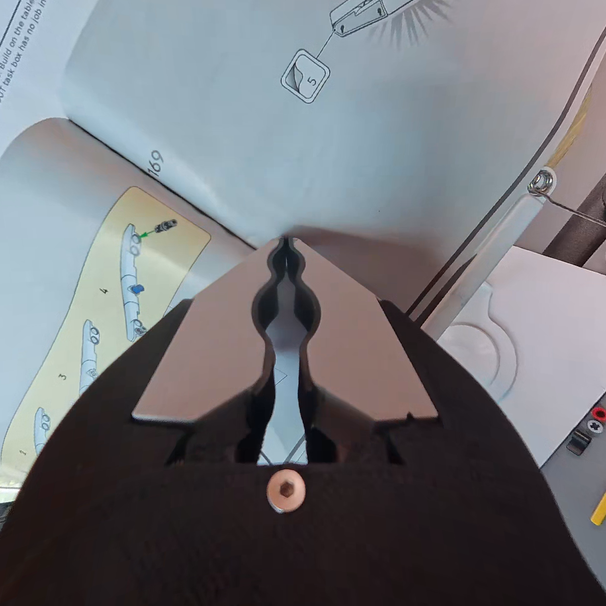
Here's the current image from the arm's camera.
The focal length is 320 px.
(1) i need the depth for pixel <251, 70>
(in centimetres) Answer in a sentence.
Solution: The estimated depth of pixel <251, 70> from the camera is 13.1 centimetres.
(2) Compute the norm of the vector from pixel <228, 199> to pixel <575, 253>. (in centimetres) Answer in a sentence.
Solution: The straight-line distance between pixel <228, 199> and pixel <575, 253> is 28.9 centimetres.
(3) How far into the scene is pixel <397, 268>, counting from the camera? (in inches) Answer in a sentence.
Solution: The distance from the camera to pixel <397, 268> is 6.2 inches.
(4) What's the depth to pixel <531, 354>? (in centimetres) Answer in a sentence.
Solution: Along the camera's viewing axis, pixel <531, 354> is 27.0 centimetres out.
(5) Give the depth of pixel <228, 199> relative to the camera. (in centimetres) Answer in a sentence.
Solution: From the lens, pixel <228, 199> is about 14.3 centimetres away.
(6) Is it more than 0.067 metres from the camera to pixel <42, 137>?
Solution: Yes
